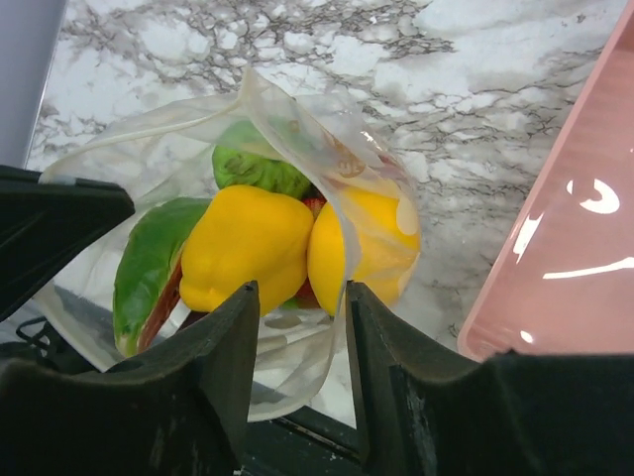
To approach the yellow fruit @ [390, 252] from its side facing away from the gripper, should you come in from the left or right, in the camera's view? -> Right
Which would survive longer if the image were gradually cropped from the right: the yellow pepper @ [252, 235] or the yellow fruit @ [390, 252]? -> The yellow pepper
